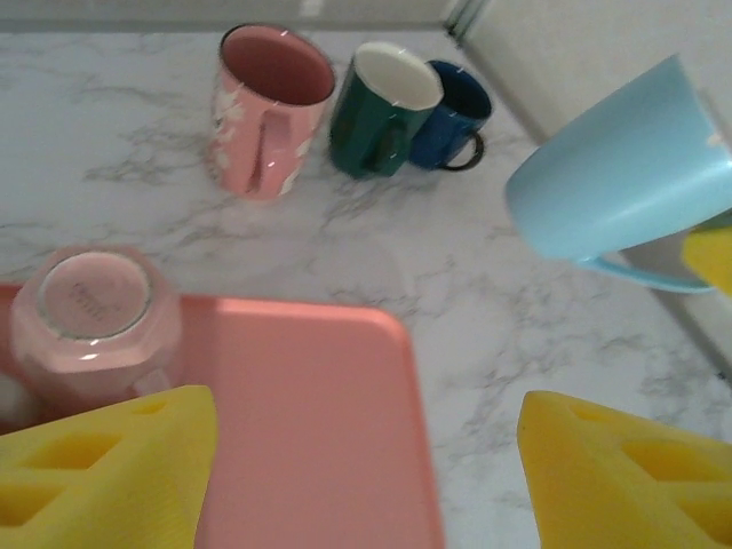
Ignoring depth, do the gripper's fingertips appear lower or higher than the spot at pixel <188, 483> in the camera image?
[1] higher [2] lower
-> [1] higher
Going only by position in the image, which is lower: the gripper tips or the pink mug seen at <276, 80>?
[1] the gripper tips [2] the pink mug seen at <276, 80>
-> [1] the gripper tips
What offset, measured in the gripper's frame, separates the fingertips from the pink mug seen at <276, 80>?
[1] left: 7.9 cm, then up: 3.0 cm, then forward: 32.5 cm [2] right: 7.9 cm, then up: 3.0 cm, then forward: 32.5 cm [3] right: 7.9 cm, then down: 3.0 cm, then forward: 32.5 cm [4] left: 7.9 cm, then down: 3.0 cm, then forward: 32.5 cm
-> [1] left: 7.9 cm, then up: 3.0 cm, then forward: 32.5 cm
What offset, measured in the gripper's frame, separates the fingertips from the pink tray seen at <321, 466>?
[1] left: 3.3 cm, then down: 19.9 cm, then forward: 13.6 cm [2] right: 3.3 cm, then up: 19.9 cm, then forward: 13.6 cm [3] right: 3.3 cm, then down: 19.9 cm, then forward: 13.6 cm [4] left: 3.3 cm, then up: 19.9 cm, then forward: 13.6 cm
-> [1] left: 3.3 cm, then down: 19.9 cm, then forward: 13.6 cm
